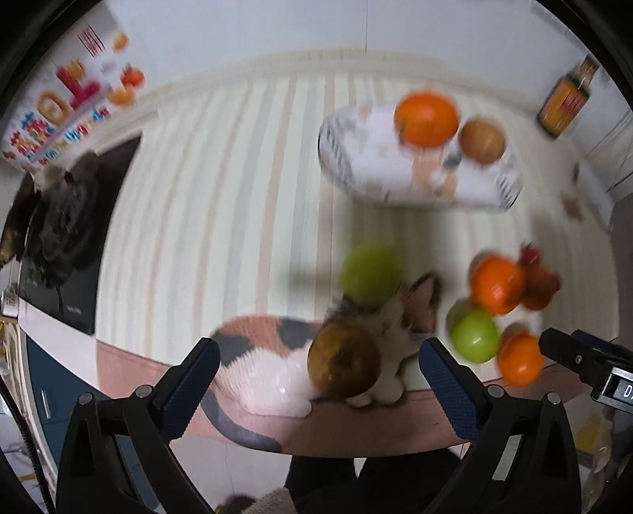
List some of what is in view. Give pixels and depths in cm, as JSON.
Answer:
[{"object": "round brown fruit", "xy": [343, 362], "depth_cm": 18.0}]

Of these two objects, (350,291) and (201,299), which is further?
(201,299)

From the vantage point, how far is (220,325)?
0.250 metres

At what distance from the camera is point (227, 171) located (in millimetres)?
295

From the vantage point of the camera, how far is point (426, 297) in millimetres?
238

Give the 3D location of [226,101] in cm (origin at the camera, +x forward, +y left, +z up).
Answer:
(33.3, 16.2, 29.6)

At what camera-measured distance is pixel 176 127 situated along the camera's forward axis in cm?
33.3

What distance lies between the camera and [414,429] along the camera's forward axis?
0.207 metres

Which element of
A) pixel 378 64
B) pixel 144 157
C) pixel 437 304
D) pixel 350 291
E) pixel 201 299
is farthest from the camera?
pixel 144 157

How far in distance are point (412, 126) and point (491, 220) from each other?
15.3cm

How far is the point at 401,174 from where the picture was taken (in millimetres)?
263

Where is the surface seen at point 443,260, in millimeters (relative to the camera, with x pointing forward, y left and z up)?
(245, -139, 8)

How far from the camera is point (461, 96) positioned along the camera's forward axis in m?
0.301

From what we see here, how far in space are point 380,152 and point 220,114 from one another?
0.273m

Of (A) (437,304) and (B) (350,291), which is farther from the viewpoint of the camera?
(A) (437,304)

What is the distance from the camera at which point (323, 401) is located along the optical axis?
8.82 inches

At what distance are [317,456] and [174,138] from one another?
513 mm

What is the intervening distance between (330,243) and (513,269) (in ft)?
0.657
